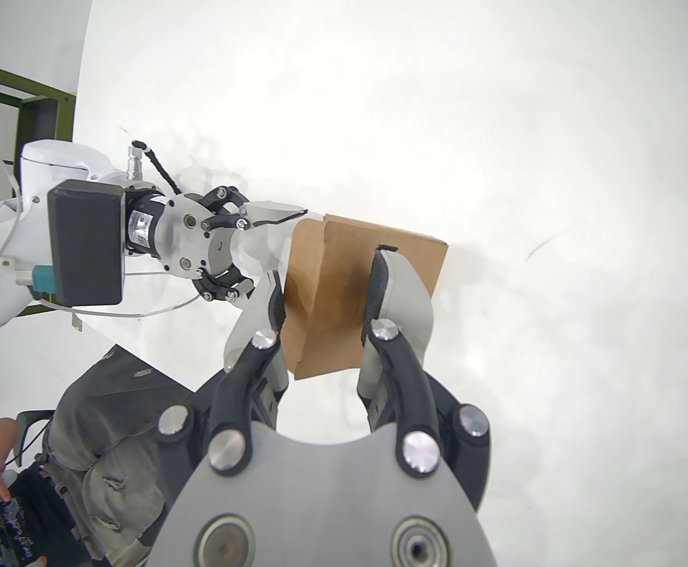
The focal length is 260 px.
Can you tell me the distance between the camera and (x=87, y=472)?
21.02 inches

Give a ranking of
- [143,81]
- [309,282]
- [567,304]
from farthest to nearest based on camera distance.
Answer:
[143,81] → [567,304] → [309,282]

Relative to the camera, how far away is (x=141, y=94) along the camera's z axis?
0.326 m

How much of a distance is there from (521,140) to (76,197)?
294 millimetres

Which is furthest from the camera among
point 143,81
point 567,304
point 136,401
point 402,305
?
point 136,401

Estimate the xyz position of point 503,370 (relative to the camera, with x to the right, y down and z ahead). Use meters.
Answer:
(0.155, 0.084, 0.220)

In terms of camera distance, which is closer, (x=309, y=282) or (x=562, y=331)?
(x=309, y=282)

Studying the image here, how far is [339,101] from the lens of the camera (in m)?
0.238

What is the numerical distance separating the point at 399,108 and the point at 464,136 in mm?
62

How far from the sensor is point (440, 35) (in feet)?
0.653

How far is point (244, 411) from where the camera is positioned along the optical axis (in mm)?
66

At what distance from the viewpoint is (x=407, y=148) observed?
22.4cm

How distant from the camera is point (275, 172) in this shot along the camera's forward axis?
27.3 centimetres

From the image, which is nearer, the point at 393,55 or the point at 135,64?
the point at 393,55

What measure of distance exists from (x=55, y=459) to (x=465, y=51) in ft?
3.309

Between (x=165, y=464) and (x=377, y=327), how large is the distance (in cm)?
6.8

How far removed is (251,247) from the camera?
300 millimetres

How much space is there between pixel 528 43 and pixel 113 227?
317mm

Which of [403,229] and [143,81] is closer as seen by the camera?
[403,229]

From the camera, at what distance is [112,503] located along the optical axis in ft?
1.713

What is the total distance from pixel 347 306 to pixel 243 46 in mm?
309

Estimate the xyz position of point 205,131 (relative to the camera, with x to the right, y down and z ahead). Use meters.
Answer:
(-0.146, -0.170, 0.298)

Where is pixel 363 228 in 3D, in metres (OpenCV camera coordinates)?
(0.016, -0.024, 0.129)
